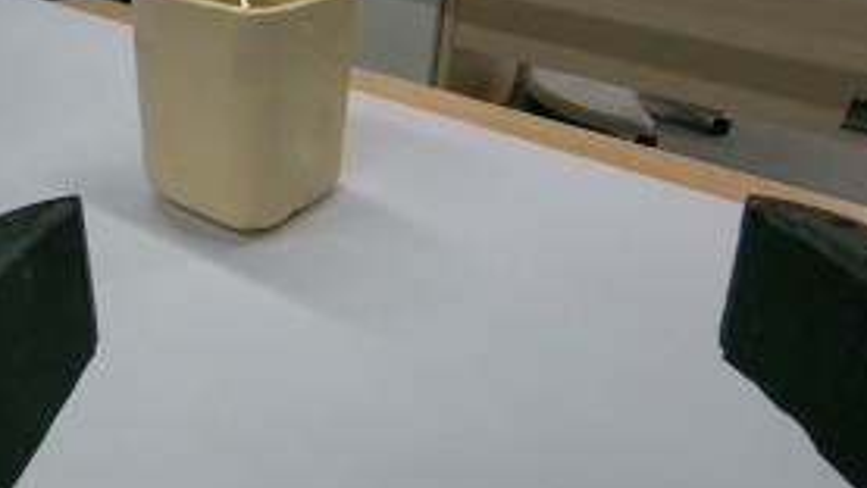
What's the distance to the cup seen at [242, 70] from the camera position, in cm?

27.7 cm.

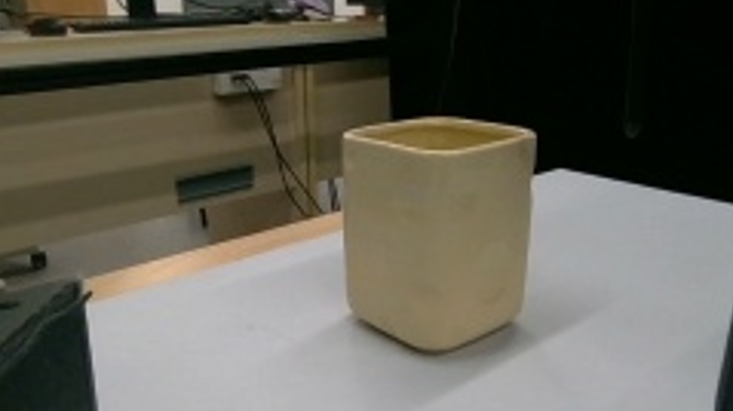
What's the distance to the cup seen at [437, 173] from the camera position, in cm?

30.9 cm.

